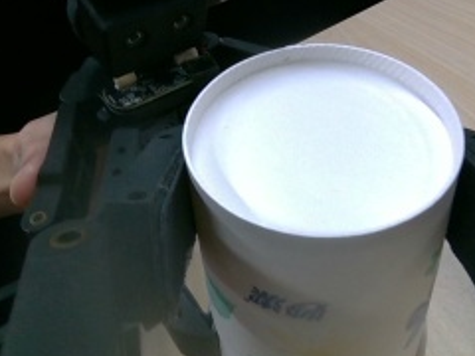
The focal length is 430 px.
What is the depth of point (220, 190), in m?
0.08
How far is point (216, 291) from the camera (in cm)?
8.8
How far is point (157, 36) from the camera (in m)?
0.17
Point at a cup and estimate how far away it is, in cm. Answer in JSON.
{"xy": [323, 143], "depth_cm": 8.3}
